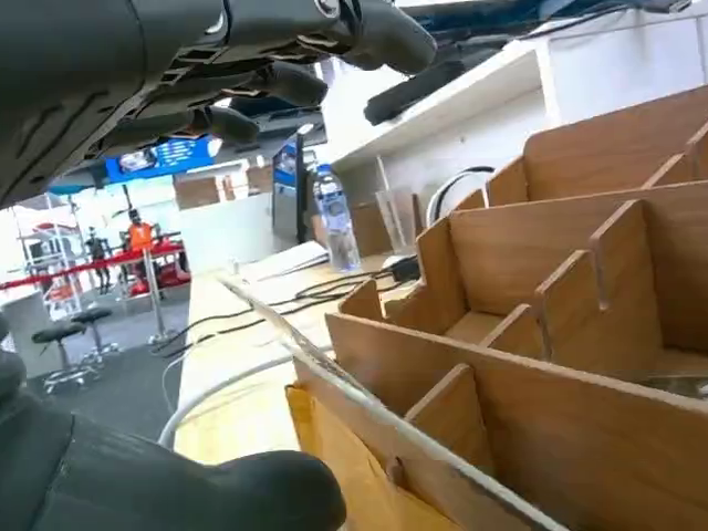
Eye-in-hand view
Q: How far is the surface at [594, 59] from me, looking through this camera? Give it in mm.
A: About 460mm.
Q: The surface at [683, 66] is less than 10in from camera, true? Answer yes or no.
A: No.
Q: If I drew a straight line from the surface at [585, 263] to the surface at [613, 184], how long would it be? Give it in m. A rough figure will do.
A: That's roughly 0.10m.
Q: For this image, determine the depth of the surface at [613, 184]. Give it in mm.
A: 222mm or so.
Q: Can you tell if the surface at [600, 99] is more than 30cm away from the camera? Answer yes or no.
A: Yes.
